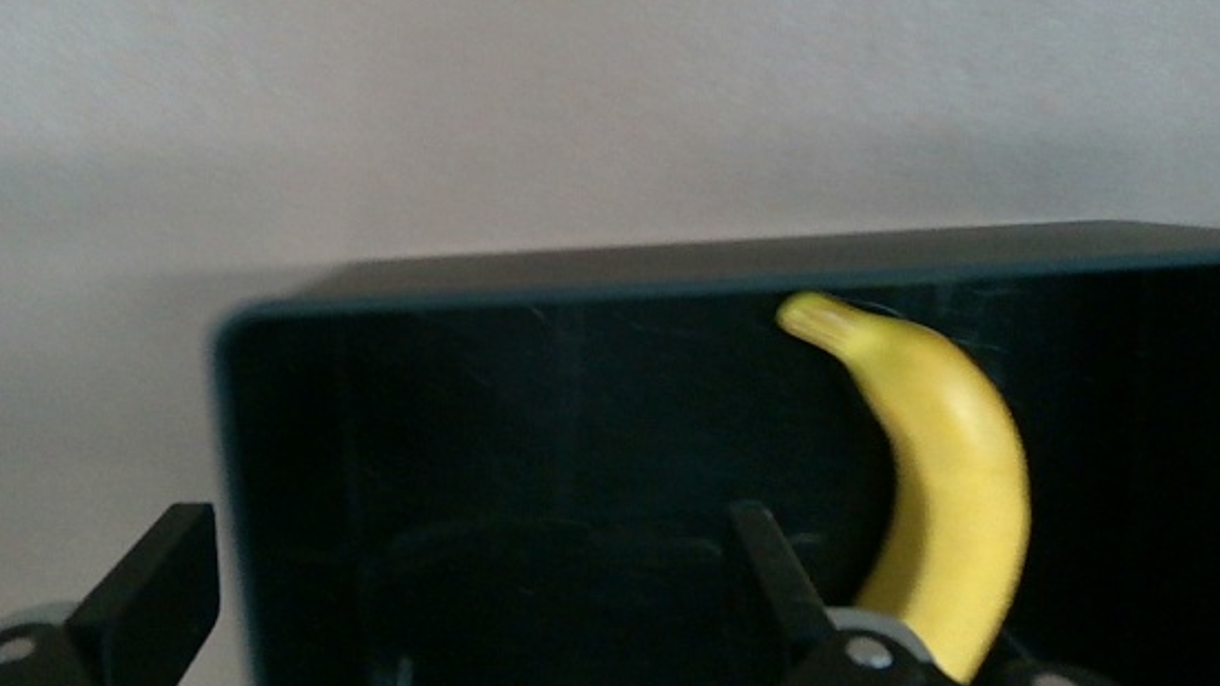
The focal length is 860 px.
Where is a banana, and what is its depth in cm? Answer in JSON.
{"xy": [943, 576], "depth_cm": 28.5}
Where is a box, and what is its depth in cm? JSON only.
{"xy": [489, 454], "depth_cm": 32.4}
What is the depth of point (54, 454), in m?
0.326
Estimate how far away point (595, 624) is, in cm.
33.4
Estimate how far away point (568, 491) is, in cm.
32.6
